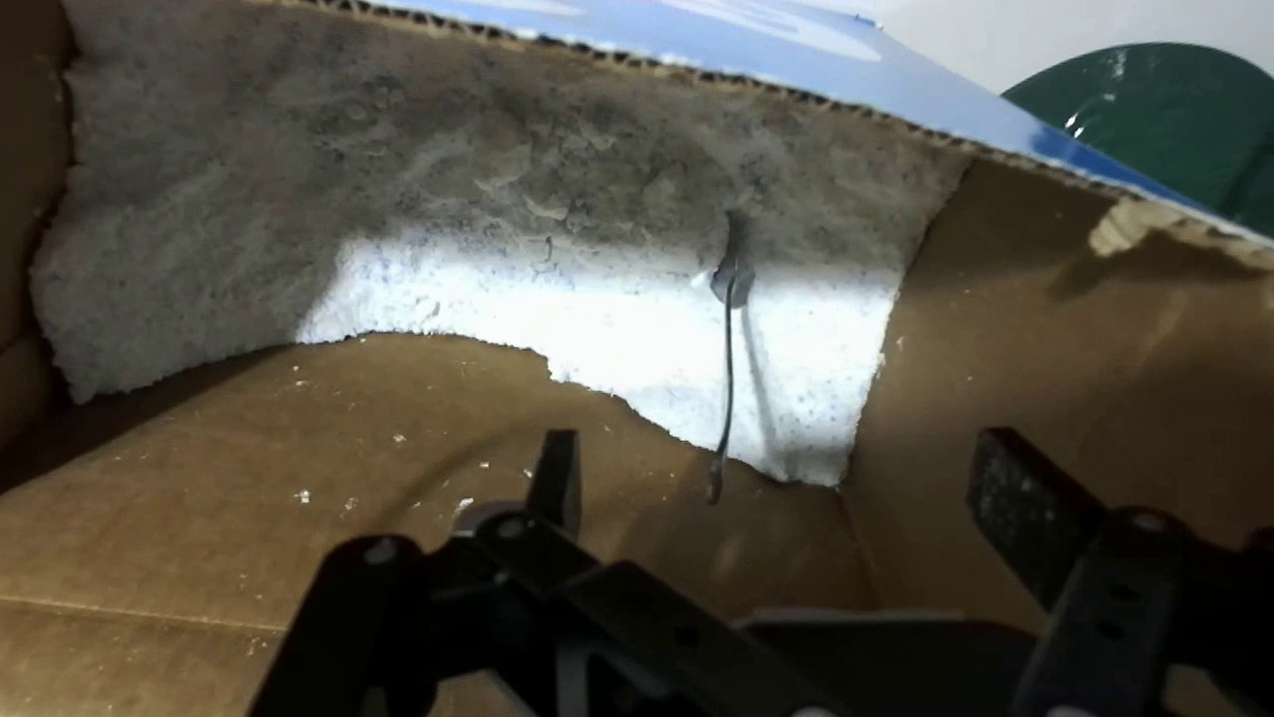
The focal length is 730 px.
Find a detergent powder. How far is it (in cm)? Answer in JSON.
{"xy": [597, 298], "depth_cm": 31.8}
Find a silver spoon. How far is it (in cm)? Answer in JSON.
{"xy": [730, 359], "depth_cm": 30.4}
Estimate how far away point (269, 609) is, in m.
0.20
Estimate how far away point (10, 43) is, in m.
0.20
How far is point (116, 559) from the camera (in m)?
0.21
